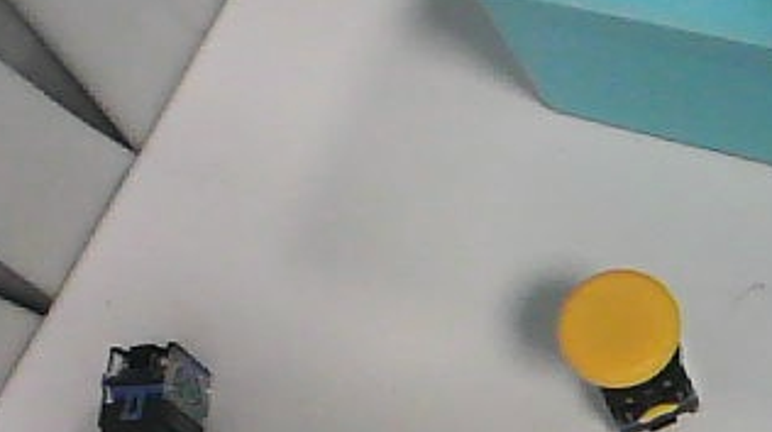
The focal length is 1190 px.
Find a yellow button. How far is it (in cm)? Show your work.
Pixel: (619, 325)
Opposite edges: (576, 370), (661, 286)
Size in pixels = sqrt((661 - 576)^2 + (370 - 286)^2) = 120 px
True size ≈ 3.7 cm
Depth = focal length * true size / size in pixels = 1190 * 3.7 / 120 = 36.7 cm
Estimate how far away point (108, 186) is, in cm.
50.6
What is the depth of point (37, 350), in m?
0.51
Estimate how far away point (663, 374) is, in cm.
39.1
